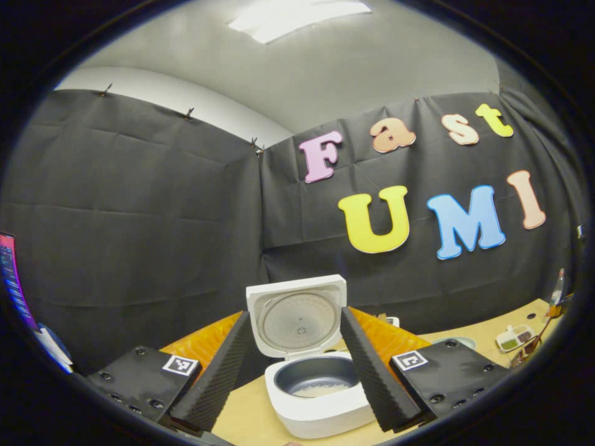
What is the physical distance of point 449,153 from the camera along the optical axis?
27.79 inches

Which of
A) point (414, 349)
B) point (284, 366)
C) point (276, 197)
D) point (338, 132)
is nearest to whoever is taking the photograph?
point (414, 349)

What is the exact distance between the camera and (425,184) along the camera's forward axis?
0.77 meters

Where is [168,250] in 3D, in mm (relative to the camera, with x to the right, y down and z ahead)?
(-560, 135, 721)

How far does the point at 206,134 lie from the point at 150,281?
1021mm

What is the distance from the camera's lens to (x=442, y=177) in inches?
28.57

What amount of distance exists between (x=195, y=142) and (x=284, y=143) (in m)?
0.65

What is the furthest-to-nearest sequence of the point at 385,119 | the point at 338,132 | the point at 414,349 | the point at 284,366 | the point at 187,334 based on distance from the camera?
the point at 338,132 → the point at 385,119 → the point at 187,334 → the point at 284,366 → the point at 414,349

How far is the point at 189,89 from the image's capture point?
155.4cm

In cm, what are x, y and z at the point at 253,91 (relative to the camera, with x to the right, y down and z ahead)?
(-56.3, -200.4, 204.8)

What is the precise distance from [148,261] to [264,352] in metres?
0.60

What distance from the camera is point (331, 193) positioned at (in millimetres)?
1047

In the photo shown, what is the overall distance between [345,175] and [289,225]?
1.490ft

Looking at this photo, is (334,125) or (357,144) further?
(334,125)

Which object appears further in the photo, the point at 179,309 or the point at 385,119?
the point at 385,119

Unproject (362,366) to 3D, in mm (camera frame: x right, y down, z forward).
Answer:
(37, 89, 77)

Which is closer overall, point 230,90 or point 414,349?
point 414,349

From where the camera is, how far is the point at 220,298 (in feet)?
2.90

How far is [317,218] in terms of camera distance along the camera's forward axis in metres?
1.06

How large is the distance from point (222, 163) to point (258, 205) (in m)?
0.41

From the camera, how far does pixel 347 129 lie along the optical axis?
3.510 feet

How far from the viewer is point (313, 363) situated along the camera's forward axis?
0.42 metres

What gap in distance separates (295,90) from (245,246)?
2.36m
